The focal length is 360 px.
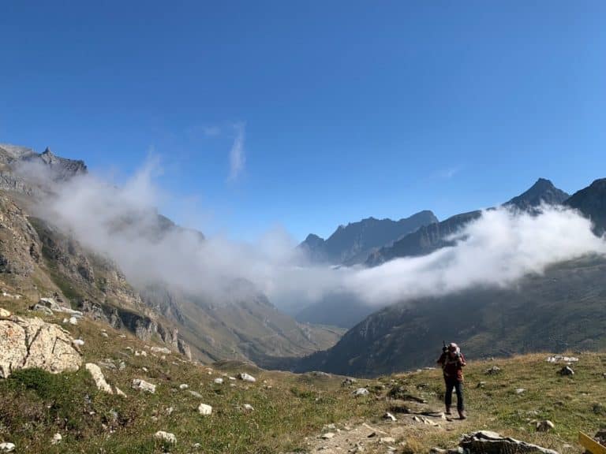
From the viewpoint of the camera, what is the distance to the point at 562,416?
58.5 ft

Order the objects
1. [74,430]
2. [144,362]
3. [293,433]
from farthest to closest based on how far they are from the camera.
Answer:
1. [144,362]
2. [293,433]
3. [74,430]

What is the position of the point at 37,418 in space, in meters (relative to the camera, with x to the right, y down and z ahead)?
(-9.89, 7.12, 13.39)

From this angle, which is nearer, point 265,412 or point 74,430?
point 74,430

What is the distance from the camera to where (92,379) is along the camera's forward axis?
670 inches

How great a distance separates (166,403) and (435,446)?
45.7ft

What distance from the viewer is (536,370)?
101ft

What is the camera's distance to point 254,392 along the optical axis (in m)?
27.5

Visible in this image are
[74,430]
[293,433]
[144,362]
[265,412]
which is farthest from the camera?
[144,362]

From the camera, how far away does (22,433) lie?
12383 millimetres

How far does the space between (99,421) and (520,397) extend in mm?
24115

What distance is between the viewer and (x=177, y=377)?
26656 mm

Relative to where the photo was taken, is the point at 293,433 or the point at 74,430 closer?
the point at 74,430

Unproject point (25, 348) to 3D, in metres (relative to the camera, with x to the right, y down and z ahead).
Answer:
(-12.19, 5.36, 15.80)

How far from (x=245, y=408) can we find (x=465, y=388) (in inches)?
684

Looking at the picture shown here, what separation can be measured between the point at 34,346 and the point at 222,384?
15.2 m

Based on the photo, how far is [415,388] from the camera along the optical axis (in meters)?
29.2

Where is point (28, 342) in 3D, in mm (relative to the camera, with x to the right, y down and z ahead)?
(-12293, 5182, 16125)

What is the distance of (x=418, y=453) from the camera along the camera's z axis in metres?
12.3

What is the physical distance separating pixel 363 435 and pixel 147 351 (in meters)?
23.9

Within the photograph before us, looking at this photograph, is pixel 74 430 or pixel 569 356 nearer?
pixel 74 430

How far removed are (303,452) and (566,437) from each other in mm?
10161

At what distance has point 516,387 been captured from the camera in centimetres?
2614
